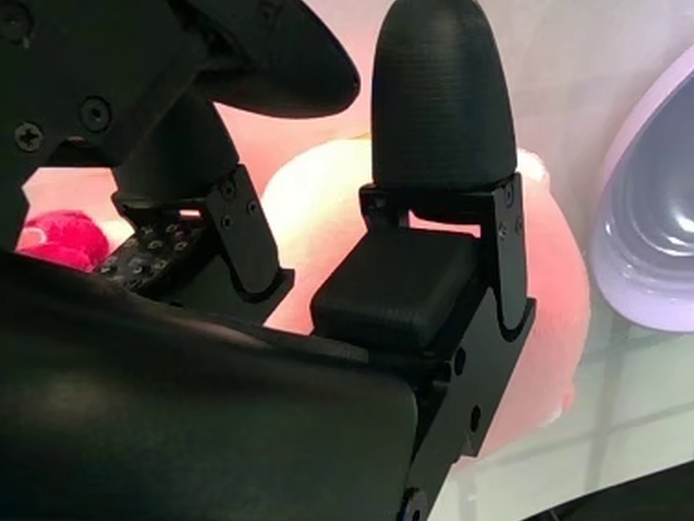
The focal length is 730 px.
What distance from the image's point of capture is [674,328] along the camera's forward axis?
0.354m

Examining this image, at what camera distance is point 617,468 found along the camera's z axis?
0.511 m

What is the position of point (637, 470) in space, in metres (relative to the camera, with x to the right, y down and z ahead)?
(0.214, 0.155, 0.520)

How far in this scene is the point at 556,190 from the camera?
30.8 centimetres

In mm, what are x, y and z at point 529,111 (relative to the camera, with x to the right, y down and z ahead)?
(71, -58, 275)

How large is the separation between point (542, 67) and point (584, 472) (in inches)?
13.49

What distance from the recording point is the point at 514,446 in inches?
17.89

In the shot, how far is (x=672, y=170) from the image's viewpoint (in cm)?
30.7

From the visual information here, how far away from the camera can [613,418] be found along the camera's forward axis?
45.8cm

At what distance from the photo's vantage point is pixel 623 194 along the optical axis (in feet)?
0.989

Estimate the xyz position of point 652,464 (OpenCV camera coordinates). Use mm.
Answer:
(224, 151, 518)

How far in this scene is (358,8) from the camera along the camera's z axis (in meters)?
0.231

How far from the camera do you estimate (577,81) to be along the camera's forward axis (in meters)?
0.270
